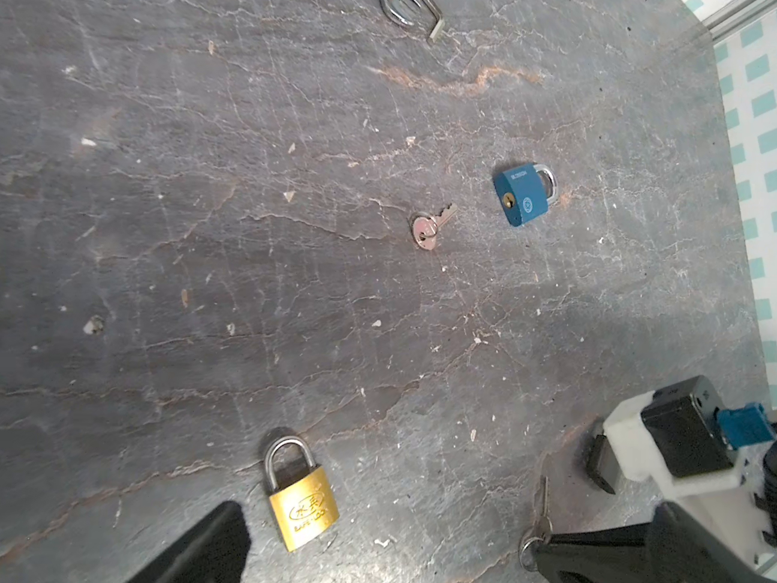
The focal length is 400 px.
Would you say my fingertips are to the right of the blue padlock at (527, 195)?
Options: Yes | No
Answer: No
To end up at the blue padlock at (527, 195), should the brass padlock at (303, 502) be nudged left or right?
Options: left | right
Answer: right
Toward the brass padlock at (303, 502): does the blue padlock at (527, 195) go closer to the camera or farther from the camera?
Options: closer | farther
Answer: closer
